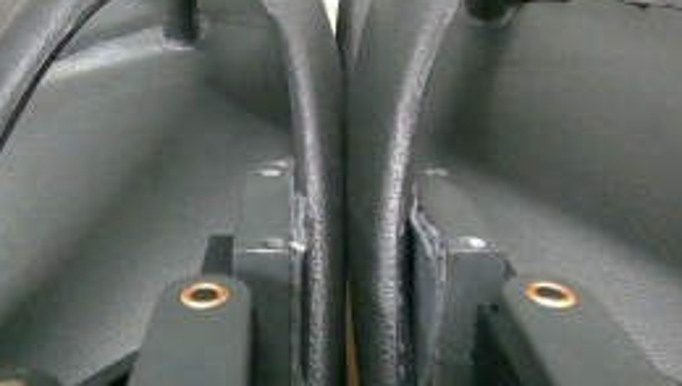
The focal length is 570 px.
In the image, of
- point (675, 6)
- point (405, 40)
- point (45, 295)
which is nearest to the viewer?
point (405, 40)

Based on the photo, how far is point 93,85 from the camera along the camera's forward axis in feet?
0.538

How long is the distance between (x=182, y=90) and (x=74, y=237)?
2.07 inches

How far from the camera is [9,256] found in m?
0.134

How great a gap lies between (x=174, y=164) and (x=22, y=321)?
0.054 m

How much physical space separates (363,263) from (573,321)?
0.099 ft

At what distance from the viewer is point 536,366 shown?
0.208 feet

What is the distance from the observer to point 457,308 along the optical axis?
0.079 metres

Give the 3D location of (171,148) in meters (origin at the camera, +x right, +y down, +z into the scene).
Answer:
(-0.048, -0.013, 0.157)

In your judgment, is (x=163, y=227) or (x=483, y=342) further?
(x=163, y=227)

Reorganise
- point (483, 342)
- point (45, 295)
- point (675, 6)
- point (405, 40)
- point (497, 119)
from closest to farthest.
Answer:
point (483, 342) < point (405, 40) < point (45, 295) < point (497, 119) < point (675, 6)

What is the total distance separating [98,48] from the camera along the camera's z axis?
17.0 cm

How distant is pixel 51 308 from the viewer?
0.128m

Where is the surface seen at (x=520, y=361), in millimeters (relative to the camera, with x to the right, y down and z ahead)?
(20, 19, 66)

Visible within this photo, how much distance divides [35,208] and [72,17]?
6.1 cm

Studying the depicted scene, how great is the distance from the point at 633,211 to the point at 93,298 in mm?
126

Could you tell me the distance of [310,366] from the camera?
0.271ft

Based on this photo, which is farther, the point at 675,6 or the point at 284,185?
the point at 675,6

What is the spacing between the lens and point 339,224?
0.091 meters

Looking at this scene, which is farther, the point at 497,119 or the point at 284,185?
the point at 497,119

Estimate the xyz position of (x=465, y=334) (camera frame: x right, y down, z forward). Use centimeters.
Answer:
(1.7, 1.9, 8.0)

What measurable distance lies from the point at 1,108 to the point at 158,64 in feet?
0.247

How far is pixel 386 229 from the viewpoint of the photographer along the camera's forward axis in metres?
0.087
